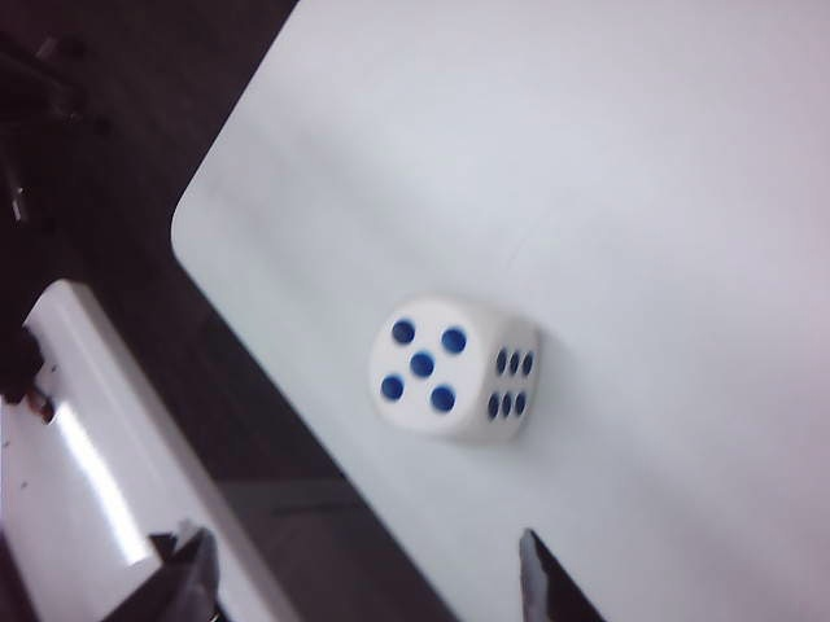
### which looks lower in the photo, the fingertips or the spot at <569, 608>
the spot at <569, 608>

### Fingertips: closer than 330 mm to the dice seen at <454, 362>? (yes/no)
yes

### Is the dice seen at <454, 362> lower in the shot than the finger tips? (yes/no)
no

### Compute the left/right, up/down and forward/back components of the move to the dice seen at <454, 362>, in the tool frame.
22 mm to the right, 104 mm down, 188 mm forward

